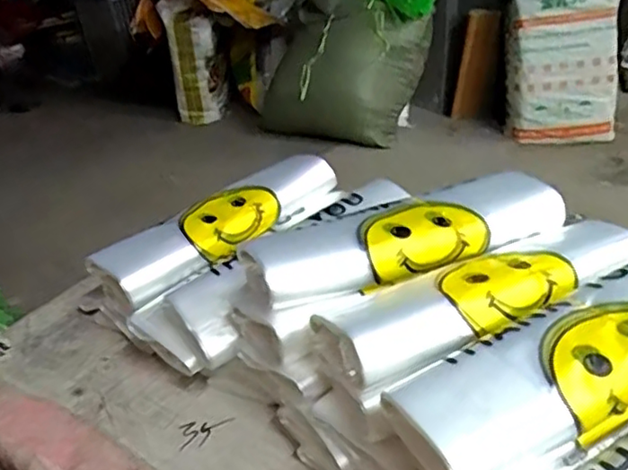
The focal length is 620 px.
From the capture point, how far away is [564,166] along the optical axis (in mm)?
2535

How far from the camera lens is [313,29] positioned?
2440mm

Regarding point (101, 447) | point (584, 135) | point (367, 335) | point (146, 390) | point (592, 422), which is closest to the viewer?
point (592, 422)

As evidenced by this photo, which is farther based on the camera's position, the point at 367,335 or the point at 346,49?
the point at 346,49

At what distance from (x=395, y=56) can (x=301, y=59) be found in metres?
0.377

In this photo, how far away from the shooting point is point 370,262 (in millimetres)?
545

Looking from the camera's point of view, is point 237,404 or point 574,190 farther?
point 574,190

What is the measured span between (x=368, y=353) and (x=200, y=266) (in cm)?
28.9

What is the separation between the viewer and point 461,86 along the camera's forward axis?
2814mm

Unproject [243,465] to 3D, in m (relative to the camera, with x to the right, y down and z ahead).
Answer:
(-0.064, 0.208, 0.562)

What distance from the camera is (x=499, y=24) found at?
2586 mm

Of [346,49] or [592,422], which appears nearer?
[592,422]

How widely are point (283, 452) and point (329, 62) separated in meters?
2.119

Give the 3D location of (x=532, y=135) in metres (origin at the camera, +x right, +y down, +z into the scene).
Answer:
(0.939, -0.428, 2.731)

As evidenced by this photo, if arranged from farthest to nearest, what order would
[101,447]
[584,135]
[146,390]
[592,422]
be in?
[584,135], [146,390], [101,447], [592,422]

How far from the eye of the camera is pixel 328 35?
96.26 inches

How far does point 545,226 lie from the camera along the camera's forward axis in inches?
23.70

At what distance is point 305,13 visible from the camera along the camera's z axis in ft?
7.975

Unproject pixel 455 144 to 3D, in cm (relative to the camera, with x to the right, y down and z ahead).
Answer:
(60.4, -38.7, 270.6)

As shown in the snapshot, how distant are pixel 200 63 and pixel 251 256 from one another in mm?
2423

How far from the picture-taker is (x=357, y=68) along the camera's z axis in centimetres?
247.4

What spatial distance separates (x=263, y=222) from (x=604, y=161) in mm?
2187

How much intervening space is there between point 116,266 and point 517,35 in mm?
2215
